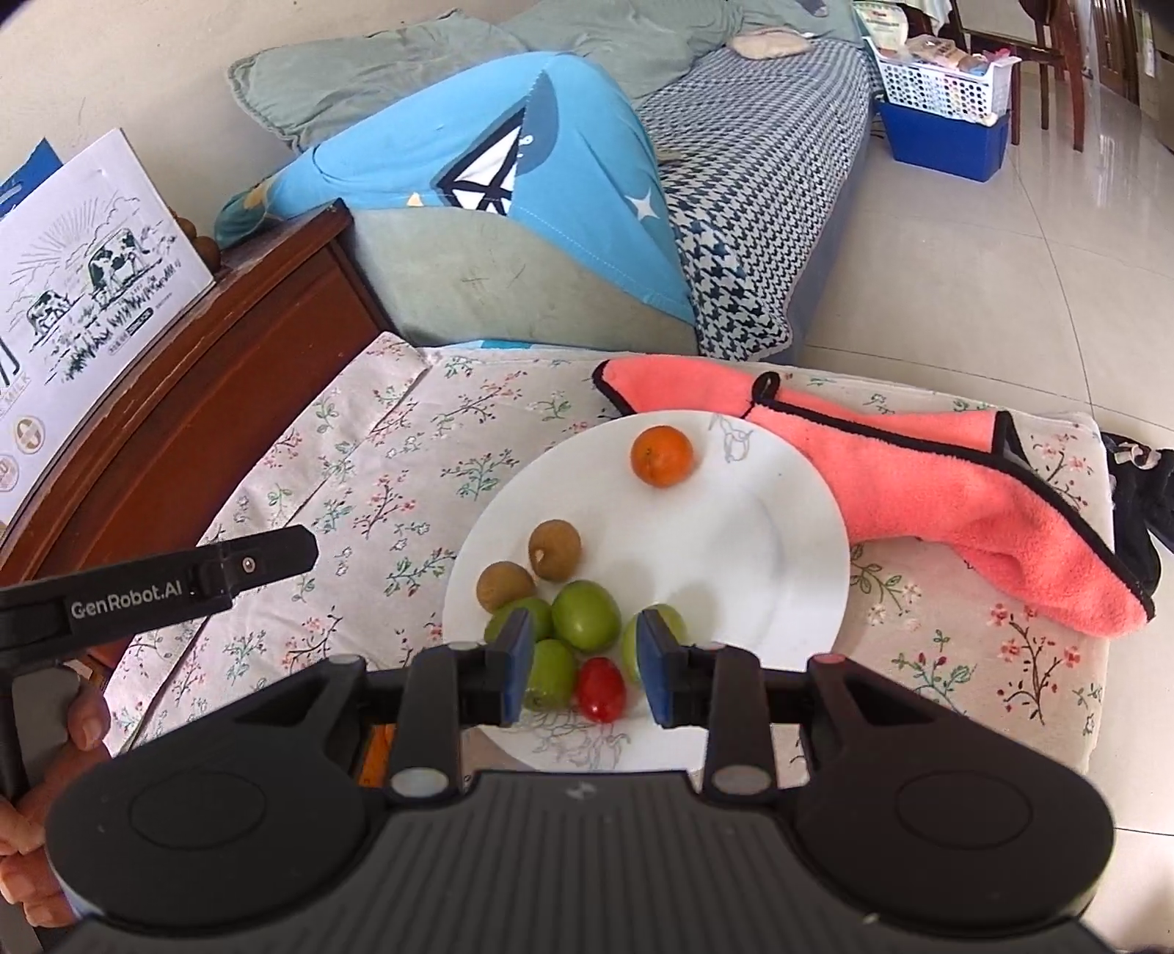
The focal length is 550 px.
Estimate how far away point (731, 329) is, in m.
0.49
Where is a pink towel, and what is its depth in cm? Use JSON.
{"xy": [954, 492], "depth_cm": 19.3}
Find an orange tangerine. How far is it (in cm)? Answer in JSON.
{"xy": [662, 456], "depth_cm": 27.4}
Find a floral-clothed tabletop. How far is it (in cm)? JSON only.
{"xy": [382, 470], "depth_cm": 40.9}
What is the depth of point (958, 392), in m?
0.66
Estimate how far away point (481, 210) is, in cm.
37.2
